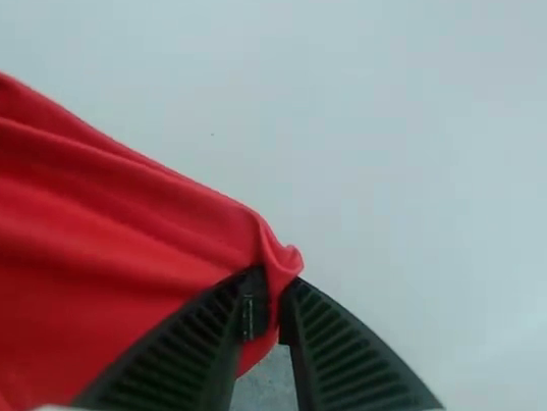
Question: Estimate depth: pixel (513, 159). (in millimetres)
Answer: Around 405 millimetres.

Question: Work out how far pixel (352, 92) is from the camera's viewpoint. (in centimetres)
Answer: Around 37.0 centimetres.

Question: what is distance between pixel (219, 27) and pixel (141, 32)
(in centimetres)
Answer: Around 5.6 centimetres.

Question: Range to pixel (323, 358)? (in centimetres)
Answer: Around 9.4 centimetres.

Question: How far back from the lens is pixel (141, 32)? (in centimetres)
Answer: Around 33.5 centimetres.

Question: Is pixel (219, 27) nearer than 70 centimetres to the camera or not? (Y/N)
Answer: Y.

